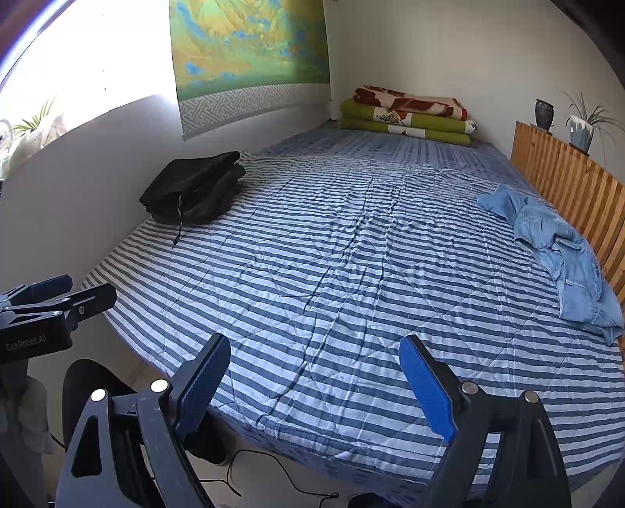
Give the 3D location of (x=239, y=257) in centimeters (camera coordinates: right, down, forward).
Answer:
(-14.6, -2.6, 46.0)

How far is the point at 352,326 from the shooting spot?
324 mm

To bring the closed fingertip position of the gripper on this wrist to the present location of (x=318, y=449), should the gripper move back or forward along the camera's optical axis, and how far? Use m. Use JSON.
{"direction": "forward", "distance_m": 0.074}

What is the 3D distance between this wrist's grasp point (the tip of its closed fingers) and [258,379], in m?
0.190

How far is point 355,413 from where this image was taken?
0.233m

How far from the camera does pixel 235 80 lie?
2.385 ft

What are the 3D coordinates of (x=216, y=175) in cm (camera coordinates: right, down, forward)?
(-26.9, -26.2, 59.3)

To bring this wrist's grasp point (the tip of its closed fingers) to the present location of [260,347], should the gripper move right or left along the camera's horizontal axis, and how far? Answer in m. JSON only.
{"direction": "left", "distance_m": 0.073}

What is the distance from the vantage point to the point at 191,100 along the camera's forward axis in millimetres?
612

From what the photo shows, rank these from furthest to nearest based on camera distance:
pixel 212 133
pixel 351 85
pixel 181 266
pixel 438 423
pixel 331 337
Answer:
pixel 351 85, pixel 212 133, pixel 181 266, pixel 331 337, pixel 438 423

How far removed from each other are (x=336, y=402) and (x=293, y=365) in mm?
72

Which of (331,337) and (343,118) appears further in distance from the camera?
(343,118)

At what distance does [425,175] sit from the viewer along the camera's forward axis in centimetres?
70.3

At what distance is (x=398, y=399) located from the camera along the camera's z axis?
238 millimetres

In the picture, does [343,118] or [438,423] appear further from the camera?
[343,118]

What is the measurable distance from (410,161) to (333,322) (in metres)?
0.777

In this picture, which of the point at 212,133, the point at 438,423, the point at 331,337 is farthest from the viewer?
the point at 212,133

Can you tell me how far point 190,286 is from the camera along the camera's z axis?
40.8cm

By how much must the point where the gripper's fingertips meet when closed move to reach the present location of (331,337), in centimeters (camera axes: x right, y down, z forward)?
(2.2, 5.2, 18.4)

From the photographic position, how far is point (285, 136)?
1217mm

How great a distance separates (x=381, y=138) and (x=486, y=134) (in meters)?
0.981

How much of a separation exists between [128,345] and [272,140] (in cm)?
115.2

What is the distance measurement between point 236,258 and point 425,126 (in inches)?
51.91

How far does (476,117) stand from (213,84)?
5.644 feet

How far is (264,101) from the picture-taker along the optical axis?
927 millimetres

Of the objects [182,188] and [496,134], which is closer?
[182,188]

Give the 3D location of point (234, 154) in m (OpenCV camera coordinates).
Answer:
(-0.241, -0.355, 0.653)
